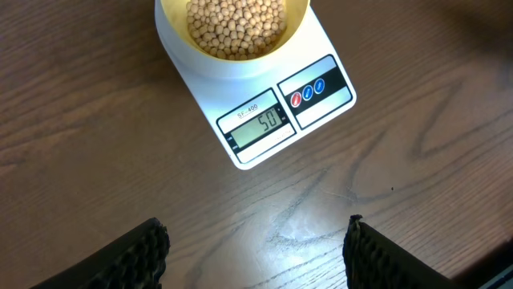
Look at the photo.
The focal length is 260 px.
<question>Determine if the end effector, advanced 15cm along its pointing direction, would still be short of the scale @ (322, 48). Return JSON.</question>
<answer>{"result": true}</answer>
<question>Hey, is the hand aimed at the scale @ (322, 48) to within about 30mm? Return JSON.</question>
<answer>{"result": false}</answer>
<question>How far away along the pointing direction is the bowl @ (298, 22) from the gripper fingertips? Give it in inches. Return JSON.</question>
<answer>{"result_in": 6.4}</answer>
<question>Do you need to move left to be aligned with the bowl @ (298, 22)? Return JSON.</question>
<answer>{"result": false}</answer>
